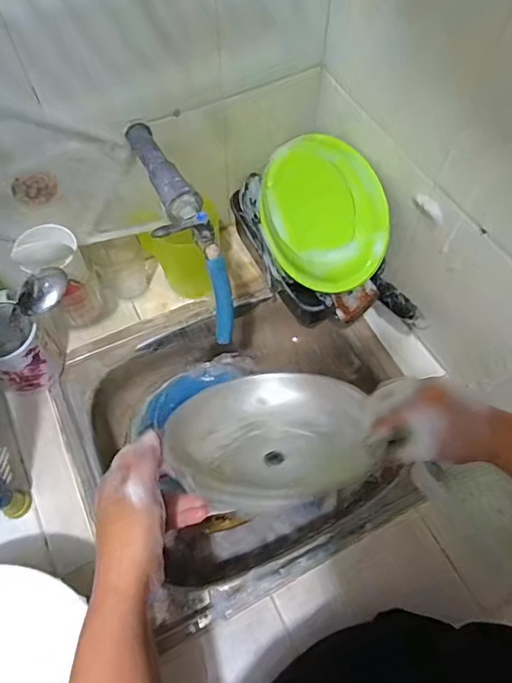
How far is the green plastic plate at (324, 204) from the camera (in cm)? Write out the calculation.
Opposite edges: (323, 134), (323, 294)
True size ≈ 20.3 cm
Apparent size = 294 - 134 = 160 px
Focal length ≈ 470 px
Distance = focal length · true size / apparent size = 470 · 20.3 / 160 = 59.6 cm
